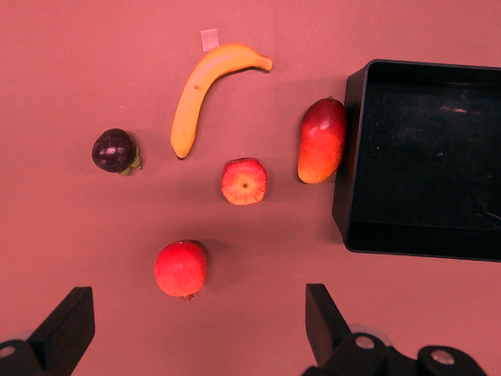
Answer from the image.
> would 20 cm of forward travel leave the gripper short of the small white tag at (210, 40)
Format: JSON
{"answer": true}
